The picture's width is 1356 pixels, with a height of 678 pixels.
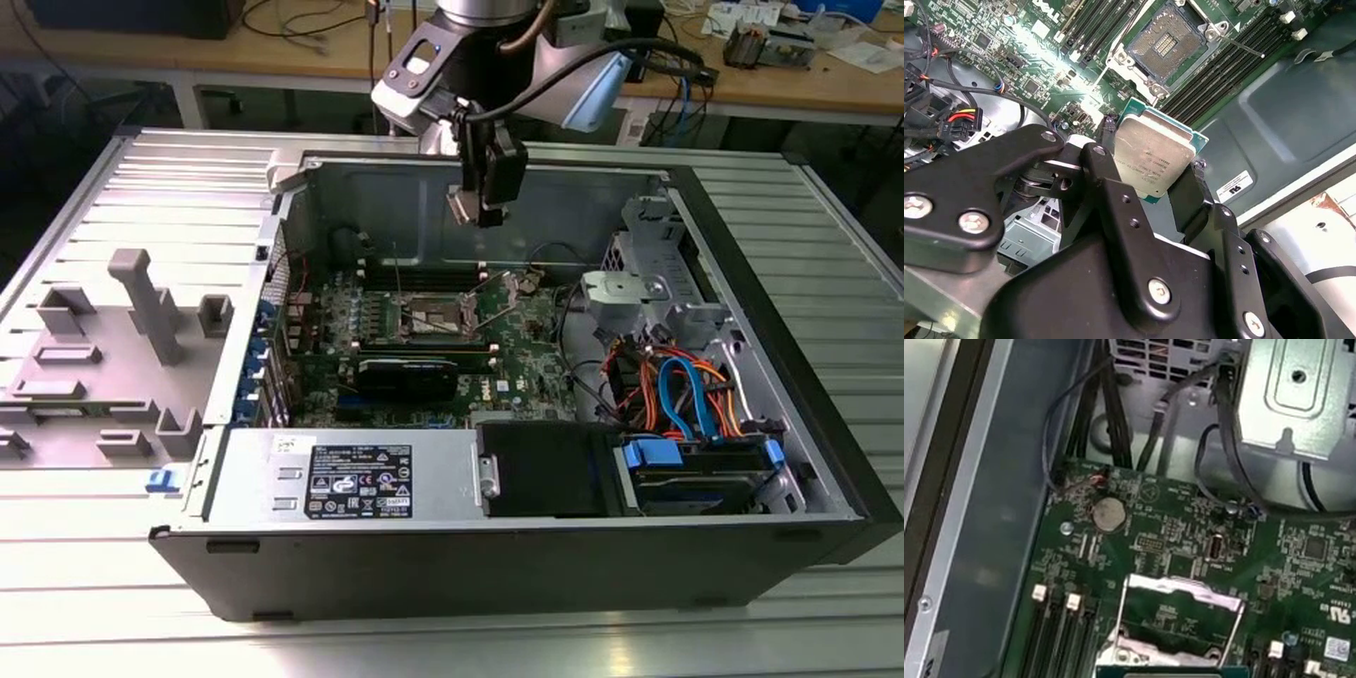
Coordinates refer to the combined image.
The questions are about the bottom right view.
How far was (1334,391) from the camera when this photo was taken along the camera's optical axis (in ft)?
0.725

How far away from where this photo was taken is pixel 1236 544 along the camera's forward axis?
12.33 inches

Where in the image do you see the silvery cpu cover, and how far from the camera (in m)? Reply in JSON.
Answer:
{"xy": [1185, 588], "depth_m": 0.311}

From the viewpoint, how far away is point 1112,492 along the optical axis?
313 millimetres

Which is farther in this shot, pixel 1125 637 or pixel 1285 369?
pixel 1125 637

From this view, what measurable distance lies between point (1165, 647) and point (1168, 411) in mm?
142

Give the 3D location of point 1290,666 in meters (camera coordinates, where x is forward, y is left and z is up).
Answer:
(0.307, -0.092, -0.091)

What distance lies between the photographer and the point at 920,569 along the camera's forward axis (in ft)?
0.532

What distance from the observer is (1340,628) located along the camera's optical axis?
1.016ft

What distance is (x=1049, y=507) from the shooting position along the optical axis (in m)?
0.314

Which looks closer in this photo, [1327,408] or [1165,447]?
[1327,408]

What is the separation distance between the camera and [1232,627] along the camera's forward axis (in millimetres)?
307

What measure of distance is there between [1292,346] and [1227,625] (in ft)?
0.531

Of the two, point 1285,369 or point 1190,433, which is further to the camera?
point 1190,433

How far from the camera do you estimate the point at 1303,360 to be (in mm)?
224

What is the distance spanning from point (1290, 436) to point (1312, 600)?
0.130 metres

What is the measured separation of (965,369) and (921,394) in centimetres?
18.3

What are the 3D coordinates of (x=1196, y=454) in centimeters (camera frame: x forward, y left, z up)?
(31.9, -4.0, 3.3)
